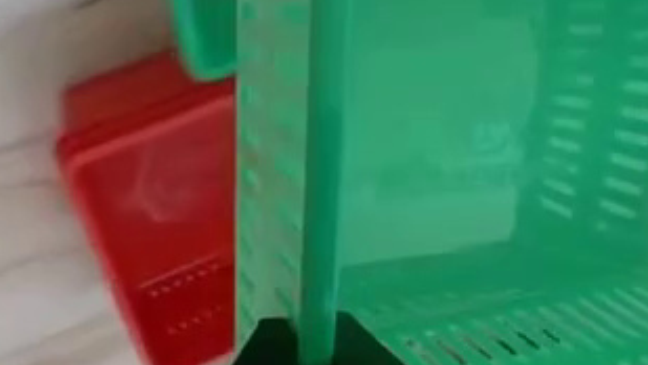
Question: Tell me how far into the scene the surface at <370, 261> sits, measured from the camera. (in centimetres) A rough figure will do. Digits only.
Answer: 23

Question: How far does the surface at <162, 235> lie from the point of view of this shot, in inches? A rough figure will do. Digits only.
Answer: 15

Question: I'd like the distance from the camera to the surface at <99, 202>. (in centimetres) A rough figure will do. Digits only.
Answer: 34

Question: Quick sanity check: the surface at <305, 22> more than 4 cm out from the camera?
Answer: yes

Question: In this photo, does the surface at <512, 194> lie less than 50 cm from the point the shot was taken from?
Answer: yes

